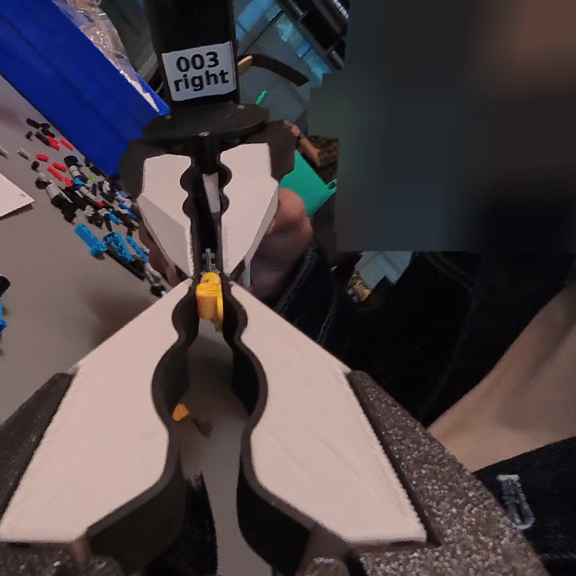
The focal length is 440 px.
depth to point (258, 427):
8 cm
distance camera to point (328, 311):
37 cm
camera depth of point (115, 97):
50 cm
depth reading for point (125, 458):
7 cm
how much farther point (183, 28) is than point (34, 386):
4 cm
